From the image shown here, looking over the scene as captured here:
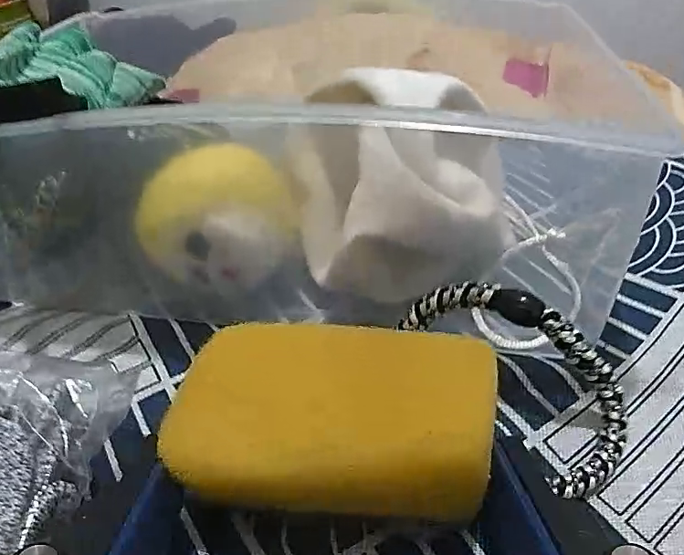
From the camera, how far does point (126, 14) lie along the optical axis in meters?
0.260

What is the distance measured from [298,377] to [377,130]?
0.054 meters

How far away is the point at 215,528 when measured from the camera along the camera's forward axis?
0.383 feet

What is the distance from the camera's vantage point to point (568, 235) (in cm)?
12.6

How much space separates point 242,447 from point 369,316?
0.216 feet

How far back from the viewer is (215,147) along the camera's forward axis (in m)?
0.128

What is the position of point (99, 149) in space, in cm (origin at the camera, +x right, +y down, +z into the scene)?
(-6.1, -3.3, 13.2)

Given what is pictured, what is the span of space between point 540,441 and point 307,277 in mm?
75

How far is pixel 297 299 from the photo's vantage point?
6.19 inches

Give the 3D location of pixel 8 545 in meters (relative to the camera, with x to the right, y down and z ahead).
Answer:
(-0.064, 0.050, 0.085)

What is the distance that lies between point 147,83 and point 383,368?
169 millimetres

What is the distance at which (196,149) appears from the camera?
0.128 meters

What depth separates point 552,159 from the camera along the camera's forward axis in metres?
0.114

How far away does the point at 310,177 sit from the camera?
5.08 inches

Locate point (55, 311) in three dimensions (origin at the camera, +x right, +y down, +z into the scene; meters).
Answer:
(-0.100, 0.011, 0.180)

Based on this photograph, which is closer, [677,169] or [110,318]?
[110,318]

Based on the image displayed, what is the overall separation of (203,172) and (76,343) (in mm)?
79

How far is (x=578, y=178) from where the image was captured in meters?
0.116

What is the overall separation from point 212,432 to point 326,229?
58mm

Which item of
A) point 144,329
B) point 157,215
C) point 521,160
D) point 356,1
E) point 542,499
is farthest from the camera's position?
point 356,1

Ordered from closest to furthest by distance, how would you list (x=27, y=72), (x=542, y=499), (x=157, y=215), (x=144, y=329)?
(x=542, y=499)
(x=157, y=215)
(x=144, y=329)
(x=27, y=72)

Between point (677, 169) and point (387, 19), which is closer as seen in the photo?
point (677, 169)

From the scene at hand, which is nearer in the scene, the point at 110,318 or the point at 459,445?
the point at 459,445
